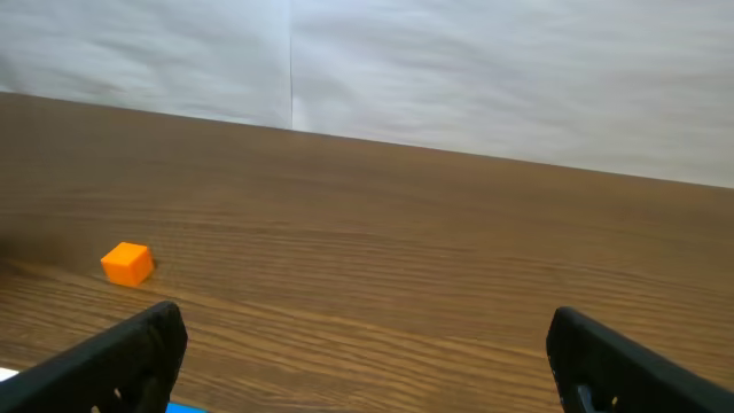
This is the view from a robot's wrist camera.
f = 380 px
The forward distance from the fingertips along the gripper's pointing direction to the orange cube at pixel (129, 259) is 7.4 inches.
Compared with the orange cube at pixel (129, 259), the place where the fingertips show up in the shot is lower.
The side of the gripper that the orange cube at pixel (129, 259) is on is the left.
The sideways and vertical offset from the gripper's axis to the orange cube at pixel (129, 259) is 8.2 inches to the left and 4.6 inches down.
